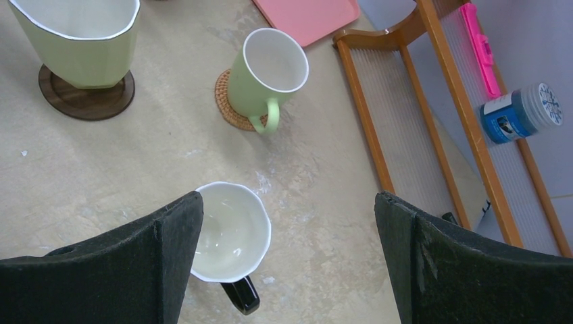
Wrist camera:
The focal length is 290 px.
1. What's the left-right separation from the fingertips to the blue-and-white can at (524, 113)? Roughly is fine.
right 0.29 m
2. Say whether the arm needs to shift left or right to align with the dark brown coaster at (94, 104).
left
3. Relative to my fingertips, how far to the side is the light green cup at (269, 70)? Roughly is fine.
left 0.03 m
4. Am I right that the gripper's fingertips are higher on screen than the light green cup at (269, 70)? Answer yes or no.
no
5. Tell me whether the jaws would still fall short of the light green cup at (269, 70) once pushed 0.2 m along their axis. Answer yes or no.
yes
